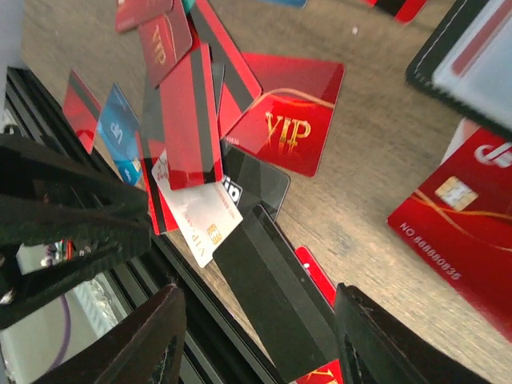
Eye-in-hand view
Comparing the red credit card at x=283, y=130 with the blue VIP credit card at x=118, y=123, the object farther away from the gripper's fingertips is the blue VIP credit card.
In image coordinates, the gripper lies on the following side of the black card holder at x=459, y=18: left.
toward the black card holder at x=459, y=18, the camera-relative depth direction for the blue VIP credit card at x=118, y=123: closer
The vertical direction in the picture that takes the red credit card at x=283, y=130 to the black card holder at x=459, y=18 is up.
